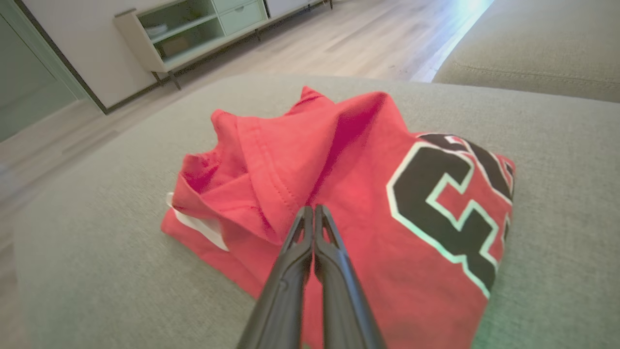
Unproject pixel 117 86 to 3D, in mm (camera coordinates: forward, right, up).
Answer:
(1681, -1402, 784)

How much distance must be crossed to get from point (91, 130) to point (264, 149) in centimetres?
205.9

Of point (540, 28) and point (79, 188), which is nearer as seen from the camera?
point (79, 188)

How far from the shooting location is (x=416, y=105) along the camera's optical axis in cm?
25.0

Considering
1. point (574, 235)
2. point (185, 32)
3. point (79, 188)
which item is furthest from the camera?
point (185, 32)

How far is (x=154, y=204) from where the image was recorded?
232 millimetres

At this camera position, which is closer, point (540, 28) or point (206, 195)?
point (206, 195)

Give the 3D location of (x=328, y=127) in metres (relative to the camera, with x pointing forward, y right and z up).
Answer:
(0.140, 0.010, 0.039)

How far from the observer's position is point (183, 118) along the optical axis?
372 mm

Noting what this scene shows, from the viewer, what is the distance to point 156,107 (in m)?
1.577

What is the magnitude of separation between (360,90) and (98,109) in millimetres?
2379

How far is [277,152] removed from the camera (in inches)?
6.03

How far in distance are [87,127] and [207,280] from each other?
217.1 cm

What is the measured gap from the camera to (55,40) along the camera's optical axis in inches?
53.95

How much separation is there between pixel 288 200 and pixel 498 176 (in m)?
0.116

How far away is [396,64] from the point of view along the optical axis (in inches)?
48.58

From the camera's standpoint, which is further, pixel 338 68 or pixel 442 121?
pixel 338 68

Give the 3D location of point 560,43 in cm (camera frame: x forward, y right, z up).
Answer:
(33.3, 37.5, 22.6)

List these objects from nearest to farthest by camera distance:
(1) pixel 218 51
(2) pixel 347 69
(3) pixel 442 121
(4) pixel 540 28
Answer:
(3) pixel 442 121 → (4) pixel 540 28 → (2) pixel 347 69 → (1) pixel 218 51

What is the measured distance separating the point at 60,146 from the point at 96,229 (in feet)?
6.405

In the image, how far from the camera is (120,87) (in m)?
1.696

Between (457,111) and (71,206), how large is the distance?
444mm

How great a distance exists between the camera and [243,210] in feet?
0.467
